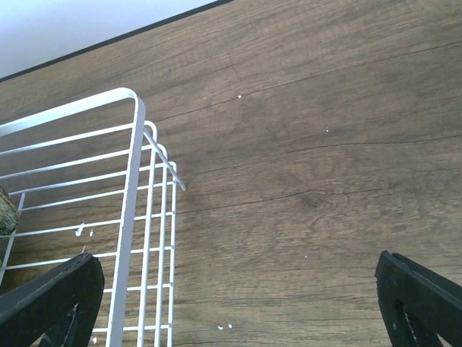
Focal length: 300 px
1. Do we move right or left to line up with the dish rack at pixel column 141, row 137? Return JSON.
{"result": "left"}
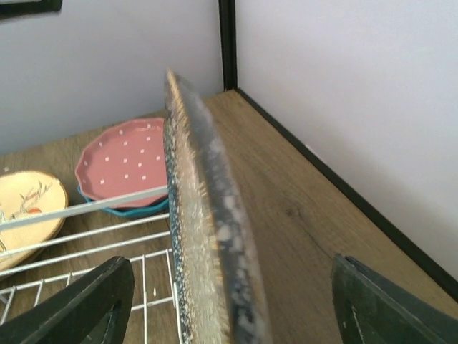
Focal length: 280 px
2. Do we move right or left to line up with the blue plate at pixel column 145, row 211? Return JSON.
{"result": "left"}
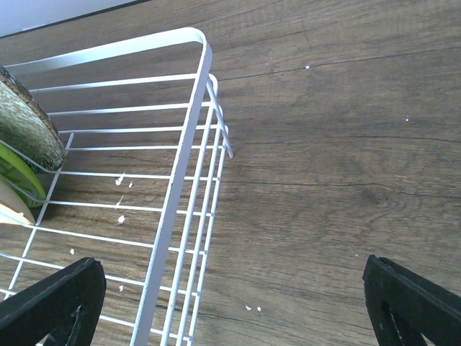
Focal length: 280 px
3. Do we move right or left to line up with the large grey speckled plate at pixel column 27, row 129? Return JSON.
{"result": "left"}
